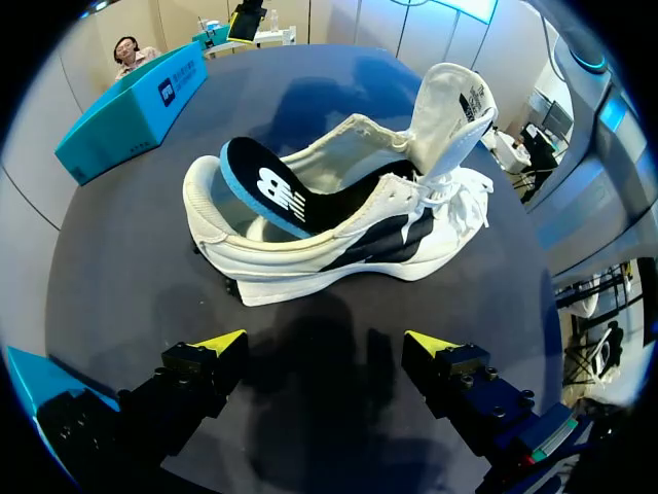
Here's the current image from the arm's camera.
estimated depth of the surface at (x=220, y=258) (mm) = 121
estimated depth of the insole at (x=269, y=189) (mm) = 107
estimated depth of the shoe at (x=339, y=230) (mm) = 113
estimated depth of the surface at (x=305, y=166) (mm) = 147
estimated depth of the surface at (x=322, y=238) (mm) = 116
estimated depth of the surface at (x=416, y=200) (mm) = 123
